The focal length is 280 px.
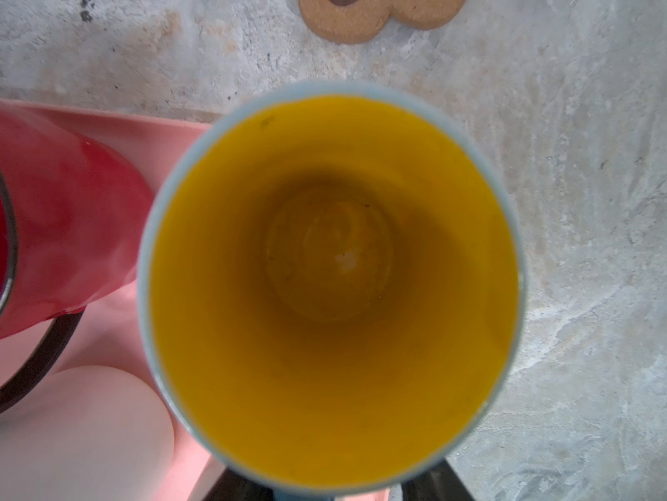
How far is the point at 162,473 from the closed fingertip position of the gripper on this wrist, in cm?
14.7

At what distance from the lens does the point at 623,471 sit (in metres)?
0.197

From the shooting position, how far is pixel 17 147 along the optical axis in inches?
3.66

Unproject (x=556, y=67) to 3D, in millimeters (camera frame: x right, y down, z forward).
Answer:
(129, -99, 172)

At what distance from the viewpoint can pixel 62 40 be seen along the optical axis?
16.4 cm

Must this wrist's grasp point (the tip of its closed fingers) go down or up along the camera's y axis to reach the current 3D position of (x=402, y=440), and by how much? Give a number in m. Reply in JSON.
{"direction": "up", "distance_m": 0.017}

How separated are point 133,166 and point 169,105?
0.039 metres

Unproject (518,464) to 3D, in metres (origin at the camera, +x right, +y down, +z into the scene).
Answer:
(0.135, 0.145, 0.194)

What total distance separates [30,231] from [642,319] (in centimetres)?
32.3

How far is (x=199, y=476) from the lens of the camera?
0.185 metres

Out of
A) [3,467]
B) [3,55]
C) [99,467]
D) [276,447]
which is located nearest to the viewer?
[276,447]

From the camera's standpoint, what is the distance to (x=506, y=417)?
19.1 centimetres

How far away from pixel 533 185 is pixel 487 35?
85 mm

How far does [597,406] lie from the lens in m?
0.192

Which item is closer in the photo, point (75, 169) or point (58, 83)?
point (75, 169)

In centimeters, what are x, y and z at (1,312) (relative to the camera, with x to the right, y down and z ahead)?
(-10.7, 1.8, 8.8)

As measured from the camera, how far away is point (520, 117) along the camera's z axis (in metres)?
0.174

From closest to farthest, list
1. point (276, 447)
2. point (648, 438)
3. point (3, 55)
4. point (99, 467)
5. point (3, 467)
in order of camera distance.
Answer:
point (276, 447) → point (3, 467) → point (99, 467) → point (3, 55) → point (648, 438)

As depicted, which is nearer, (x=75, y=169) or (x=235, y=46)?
(x=75, y=169)

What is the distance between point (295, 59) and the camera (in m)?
0.168

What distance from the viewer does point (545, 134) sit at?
17.5 cm

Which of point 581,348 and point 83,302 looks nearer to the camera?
point 83,302

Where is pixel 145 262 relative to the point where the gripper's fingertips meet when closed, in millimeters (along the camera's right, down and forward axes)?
(-35, -55, -36)

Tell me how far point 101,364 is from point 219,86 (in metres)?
0.178

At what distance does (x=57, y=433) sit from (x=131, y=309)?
6.8 centimetres

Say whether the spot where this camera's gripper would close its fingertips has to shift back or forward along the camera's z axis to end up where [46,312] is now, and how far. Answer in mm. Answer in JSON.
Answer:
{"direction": "forward", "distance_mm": 18}

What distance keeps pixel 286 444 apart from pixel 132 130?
0.580 feet
